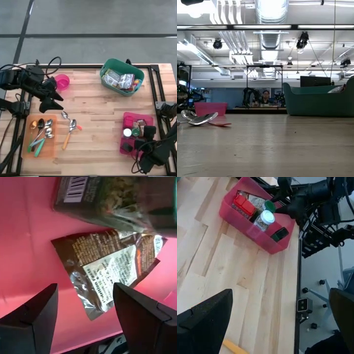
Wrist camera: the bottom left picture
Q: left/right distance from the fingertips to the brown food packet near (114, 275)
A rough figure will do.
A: About 3 centimeters to the right, I think.
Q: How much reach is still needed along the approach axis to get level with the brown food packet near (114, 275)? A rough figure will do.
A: The brown food packet near (114, 275): 5 centimeters.
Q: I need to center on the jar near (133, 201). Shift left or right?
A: It's right for the jar near (133, 201).
